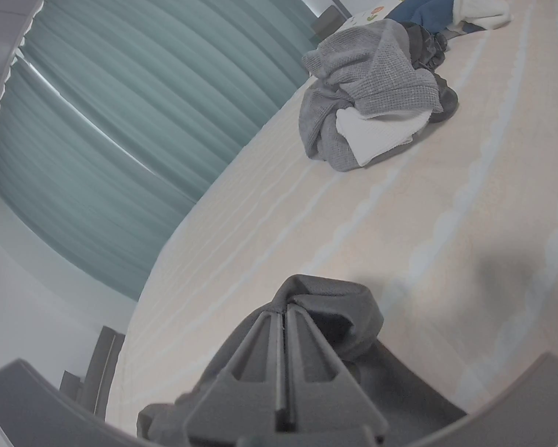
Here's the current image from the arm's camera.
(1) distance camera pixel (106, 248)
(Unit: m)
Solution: 1.522
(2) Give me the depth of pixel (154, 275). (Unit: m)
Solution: 0.906
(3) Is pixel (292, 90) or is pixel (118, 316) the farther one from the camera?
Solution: pixel (118, 316)
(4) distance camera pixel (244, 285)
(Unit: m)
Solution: 0.257
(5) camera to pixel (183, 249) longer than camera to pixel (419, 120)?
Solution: yes
